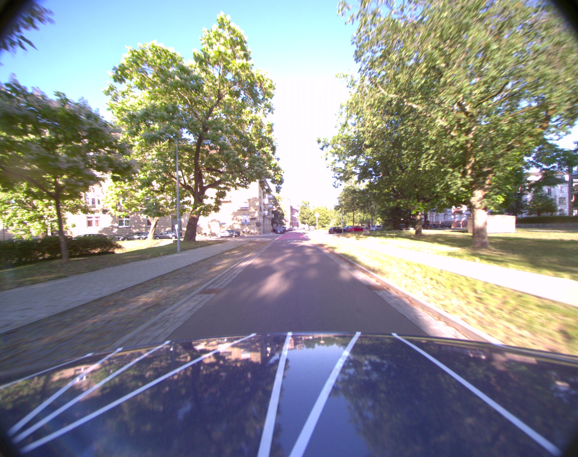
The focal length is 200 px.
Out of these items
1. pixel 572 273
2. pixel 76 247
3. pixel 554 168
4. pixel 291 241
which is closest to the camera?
pixel 572 273

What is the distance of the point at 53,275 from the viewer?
6.68 meters

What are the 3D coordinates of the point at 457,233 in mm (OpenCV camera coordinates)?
(16388, 305, 19876)

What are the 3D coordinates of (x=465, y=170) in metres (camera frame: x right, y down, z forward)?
(7.44, -2.55, 8.63)

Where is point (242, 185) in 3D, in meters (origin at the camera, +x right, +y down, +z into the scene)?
(-5.77, -5.46, 24.56)

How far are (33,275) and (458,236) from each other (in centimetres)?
2488

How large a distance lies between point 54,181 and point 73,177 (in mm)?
2157

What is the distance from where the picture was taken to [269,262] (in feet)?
32.7

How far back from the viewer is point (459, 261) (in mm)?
7660

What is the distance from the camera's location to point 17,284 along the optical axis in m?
5.68

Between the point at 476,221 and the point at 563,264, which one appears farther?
the point at 476,221

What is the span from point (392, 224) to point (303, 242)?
2258 centimetres

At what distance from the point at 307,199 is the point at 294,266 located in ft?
176

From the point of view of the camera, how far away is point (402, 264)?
748 cm

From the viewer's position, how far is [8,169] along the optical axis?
24.1ft

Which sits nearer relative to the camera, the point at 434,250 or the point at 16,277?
the point at 16,277

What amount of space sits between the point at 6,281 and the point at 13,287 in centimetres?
82

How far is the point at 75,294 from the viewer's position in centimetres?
526

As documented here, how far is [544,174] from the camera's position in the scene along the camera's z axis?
3163cm

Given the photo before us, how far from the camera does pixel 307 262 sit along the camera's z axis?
375 inches

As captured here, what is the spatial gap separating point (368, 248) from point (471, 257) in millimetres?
5149

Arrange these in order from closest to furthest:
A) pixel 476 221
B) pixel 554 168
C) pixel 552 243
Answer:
pixel 476 221 → pixel 552 243 → pixel 554 168

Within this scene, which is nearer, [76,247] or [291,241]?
[76,247]
